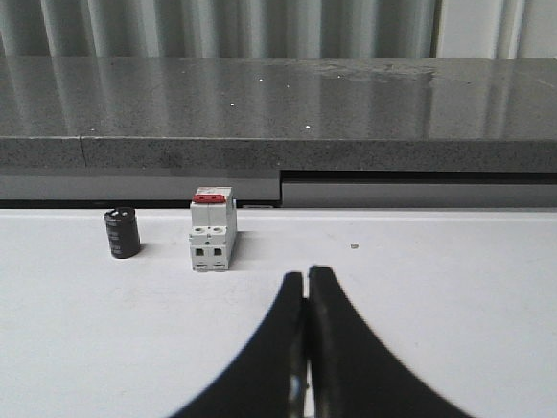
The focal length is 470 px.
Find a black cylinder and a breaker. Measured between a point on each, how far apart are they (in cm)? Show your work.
Black cylinder: at (122, 230), depth ≈ 47.9 cm
Breaker: at (212, 207), depth ≈ 46.0 cm
Gap in the image plane ≈ 9.7 cm
Depth gap = 47.9 - 46.0 = 1.9 cm
Straight-line distance = √(gap in the image plane² + depth gap²) = √(9.7² + 1.9²) = 9.9 cm
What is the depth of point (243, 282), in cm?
45.7
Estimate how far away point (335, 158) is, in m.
0.555
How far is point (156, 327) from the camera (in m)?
0.401
